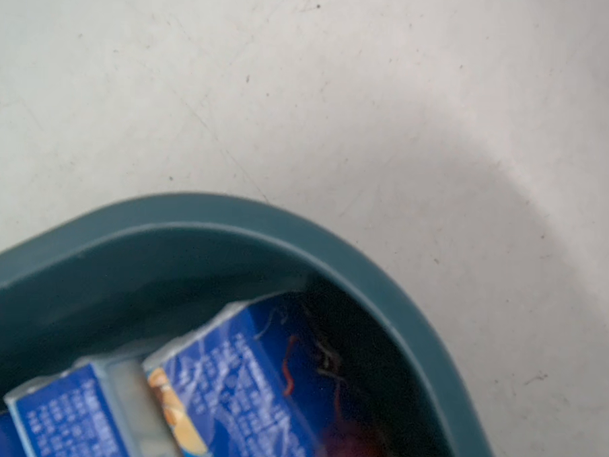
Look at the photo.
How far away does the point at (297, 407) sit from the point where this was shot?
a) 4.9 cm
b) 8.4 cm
b)
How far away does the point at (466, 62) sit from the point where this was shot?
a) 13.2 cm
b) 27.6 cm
a)
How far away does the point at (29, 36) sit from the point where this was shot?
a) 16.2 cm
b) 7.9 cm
a)
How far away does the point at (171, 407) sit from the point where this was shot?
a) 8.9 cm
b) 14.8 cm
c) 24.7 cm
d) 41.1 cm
a)
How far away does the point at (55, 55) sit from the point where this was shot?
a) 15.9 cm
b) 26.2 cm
a)
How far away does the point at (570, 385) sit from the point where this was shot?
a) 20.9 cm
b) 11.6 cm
b)
